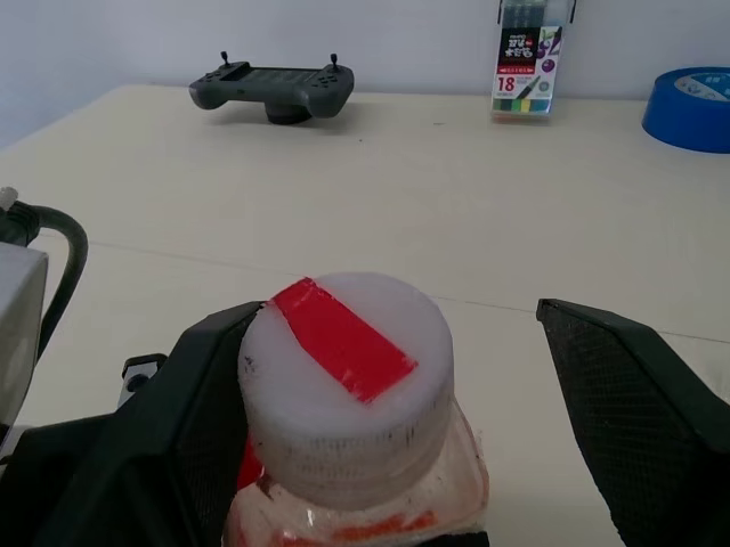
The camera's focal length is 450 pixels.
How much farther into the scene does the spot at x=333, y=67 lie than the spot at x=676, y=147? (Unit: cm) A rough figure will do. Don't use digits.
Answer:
eight centimetres
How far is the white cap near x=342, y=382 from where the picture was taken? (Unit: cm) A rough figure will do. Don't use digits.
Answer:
eight centimetres
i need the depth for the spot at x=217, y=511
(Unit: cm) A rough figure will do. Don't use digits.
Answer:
seven centimetres
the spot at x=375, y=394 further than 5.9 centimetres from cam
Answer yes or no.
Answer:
yes
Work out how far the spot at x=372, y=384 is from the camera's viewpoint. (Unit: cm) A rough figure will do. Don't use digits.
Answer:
eight centimetres
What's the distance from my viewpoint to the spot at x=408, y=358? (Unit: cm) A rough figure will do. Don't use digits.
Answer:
eight centimetres
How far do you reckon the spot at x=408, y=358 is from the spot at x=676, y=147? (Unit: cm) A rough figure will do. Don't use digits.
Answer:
fifty-one centimetres
